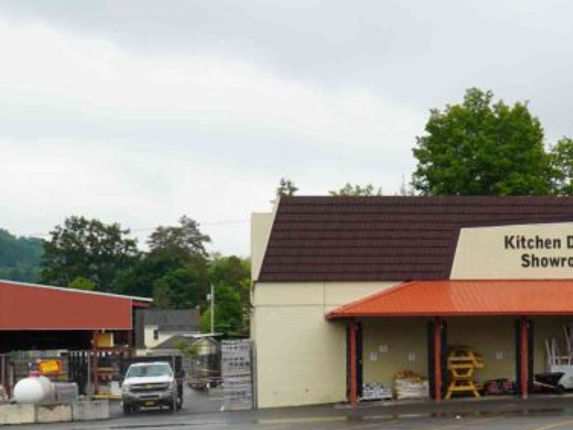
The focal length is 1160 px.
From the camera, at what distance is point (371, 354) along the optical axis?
117ft

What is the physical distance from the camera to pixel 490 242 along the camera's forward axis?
36598mm

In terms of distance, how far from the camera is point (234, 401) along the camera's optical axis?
35.4m

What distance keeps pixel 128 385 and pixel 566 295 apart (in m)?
13.7

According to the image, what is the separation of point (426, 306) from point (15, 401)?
11.9m

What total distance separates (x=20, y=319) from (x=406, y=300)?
1922 centimetres

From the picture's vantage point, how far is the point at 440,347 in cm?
3436

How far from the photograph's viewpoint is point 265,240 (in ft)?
120

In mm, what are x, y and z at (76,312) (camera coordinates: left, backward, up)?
(8464, -48181, -3970)

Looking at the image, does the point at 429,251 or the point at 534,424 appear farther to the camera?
the point at 429,251

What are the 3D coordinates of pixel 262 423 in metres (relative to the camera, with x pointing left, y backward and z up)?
(0.60, -29.28, -5.25)

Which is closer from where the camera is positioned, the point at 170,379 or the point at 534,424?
the point at 534,424

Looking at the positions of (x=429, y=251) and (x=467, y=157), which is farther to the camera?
(x=467, y=157)

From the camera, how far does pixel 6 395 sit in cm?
3657

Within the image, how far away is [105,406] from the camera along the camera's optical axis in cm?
3423

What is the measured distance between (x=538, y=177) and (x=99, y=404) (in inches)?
1524

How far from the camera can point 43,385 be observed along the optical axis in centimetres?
3342

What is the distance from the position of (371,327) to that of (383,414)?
5621mm

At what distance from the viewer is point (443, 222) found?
3678 cm

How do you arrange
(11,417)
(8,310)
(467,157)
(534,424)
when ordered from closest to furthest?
(534,424) < (11,417) < (8,310) < (467,157)

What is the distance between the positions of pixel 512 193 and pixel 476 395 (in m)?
31.5

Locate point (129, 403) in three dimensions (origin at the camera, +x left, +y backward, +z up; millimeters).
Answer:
(4699, -35588, -5709)

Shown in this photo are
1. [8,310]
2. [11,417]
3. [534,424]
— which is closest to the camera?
[534,424]
